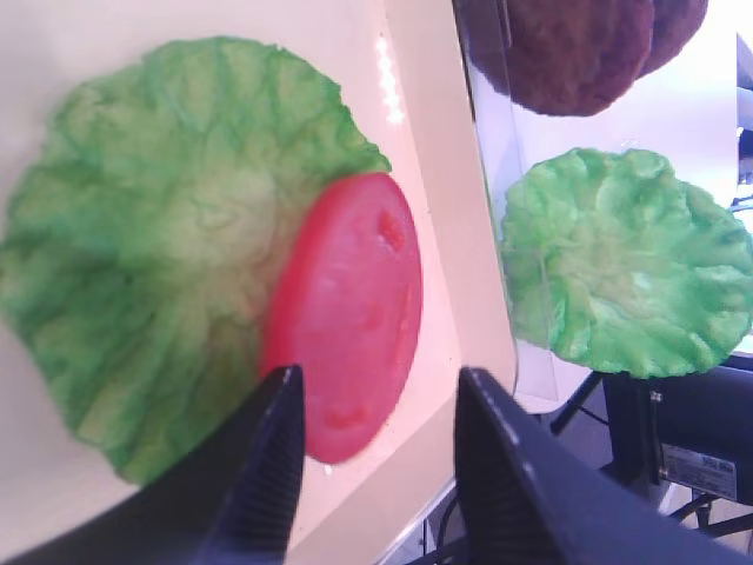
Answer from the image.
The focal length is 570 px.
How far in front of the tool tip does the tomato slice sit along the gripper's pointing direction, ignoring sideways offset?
38 mm
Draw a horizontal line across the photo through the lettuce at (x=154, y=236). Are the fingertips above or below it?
below
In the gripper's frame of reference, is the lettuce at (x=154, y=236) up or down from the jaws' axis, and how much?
up: 24 mm
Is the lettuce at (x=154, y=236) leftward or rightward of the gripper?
left
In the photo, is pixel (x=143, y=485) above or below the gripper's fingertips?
below
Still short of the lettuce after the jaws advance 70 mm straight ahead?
no
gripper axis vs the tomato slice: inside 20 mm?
yes
